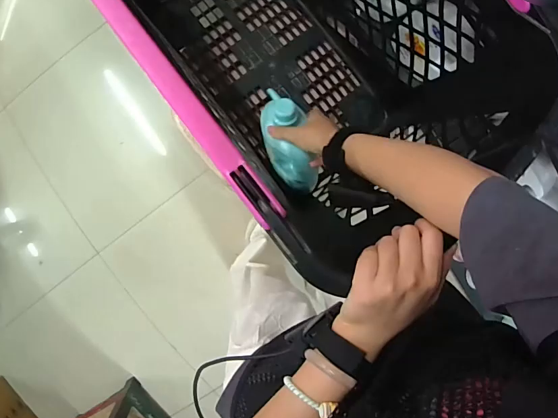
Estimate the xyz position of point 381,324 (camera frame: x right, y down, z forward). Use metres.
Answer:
(0.085, 0.098, 0.332)

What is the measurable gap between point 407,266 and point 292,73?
0.542m

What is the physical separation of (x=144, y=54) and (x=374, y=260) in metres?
0.251

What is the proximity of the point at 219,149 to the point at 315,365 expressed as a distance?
8.18 inches

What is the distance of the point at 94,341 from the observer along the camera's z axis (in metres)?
1.276

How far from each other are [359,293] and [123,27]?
0.954 feet

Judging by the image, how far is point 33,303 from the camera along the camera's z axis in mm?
1234

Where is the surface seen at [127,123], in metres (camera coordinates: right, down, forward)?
(-0.457, -0.253, 1.172)

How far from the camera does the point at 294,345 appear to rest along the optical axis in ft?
1.308

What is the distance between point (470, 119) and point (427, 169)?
22.7cm

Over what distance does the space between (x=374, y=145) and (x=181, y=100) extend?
0.195 metres

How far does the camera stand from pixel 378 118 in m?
0.782

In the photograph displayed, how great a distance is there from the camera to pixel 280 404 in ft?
1.118

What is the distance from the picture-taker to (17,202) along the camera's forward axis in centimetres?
119.3

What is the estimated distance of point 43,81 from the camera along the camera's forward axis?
3.728 ft

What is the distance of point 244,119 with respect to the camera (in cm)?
76.3

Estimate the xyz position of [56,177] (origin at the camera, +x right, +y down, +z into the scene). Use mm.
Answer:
(-713, -87, 1195)

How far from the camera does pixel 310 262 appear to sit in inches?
13.24
